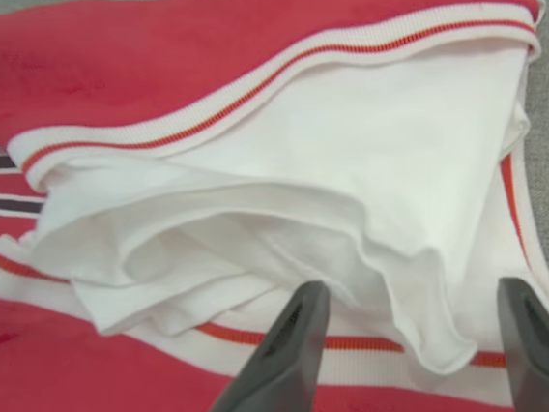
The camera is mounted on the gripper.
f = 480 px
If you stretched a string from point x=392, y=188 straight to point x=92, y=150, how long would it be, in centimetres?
8.8 cm
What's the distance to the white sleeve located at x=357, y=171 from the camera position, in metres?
0.123 m
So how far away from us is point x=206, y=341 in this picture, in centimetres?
13.6 cm
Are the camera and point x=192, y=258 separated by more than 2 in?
yes
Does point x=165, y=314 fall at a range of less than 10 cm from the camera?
no
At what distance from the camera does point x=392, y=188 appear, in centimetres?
11.7 cm
